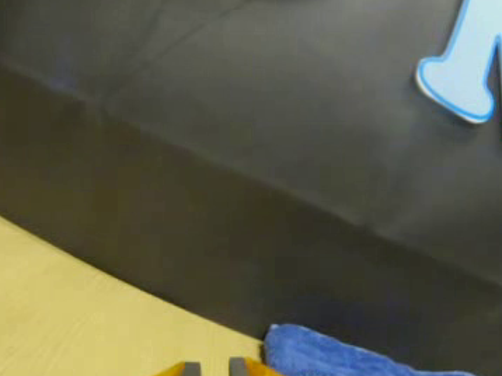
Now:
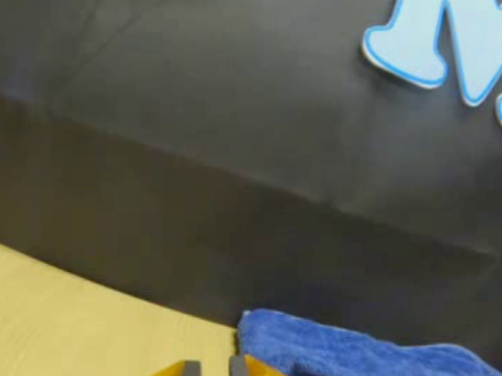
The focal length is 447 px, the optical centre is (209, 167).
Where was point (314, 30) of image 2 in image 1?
[370, 55]
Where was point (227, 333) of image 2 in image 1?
[254, 344]
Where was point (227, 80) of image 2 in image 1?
[282, 97]
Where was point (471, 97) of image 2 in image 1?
out of view
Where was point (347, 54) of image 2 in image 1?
[400, 82]
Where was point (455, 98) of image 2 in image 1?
[498, 134]
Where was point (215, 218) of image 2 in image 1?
[255, 231]
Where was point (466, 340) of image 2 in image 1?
[479, 369]
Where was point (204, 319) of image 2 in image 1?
[232, 329]
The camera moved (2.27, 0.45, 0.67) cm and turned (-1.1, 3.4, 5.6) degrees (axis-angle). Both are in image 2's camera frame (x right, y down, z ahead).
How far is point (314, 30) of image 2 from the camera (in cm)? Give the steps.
In image 1: (370, 55)
Lens distortion: too large to triangulate
Estimated depth ≈ 48.2 cm
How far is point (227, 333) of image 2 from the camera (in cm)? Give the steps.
In image 1: (254, 344)
Lens distortion: too large to triangulate
Estimated depth ≈ 47.2 cm
